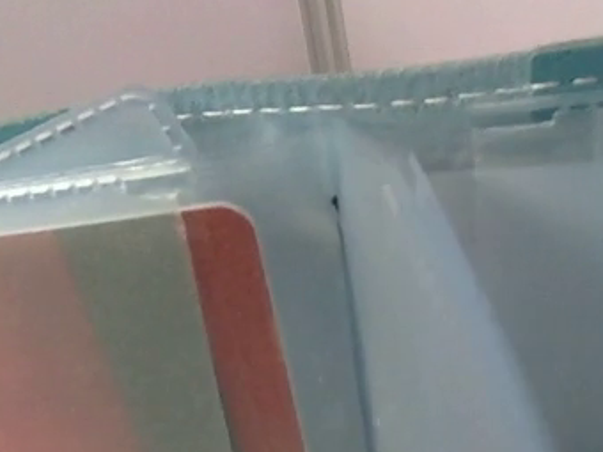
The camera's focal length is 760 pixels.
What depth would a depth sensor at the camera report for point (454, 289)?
6.4cm.
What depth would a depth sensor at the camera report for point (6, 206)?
6.6cm.
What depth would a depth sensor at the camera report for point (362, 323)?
7.0cm.
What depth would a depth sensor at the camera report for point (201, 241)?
6.5cm.
